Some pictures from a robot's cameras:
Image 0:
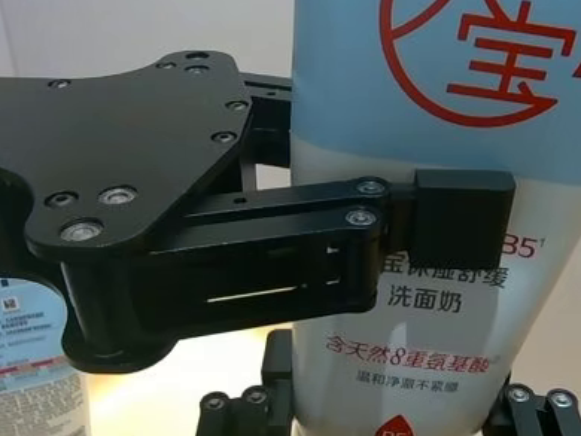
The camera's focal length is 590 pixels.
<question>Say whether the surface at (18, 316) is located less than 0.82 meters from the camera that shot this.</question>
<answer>yes</answer>
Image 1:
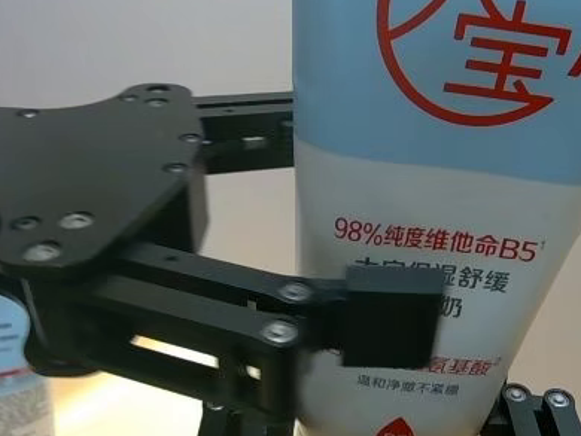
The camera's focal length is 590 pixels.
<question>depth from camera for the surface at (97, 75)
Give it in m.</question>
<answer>approximately 0.561 meters</answer>
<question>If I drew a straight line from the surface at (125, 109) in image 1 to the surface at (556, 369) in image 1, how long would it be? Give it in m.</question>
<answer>approximately 0.308 meters</answer>
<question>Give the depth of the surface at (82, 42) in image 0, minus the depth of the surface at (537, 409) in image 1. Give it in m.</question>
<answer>0.442 meters</answer>
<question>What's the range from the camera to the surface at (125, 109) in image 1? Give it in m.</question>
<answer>approximately 0.161 meters</answer>
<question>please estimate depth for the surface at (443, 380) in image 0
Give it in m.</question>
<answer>approximately 0.131 meters</answer>
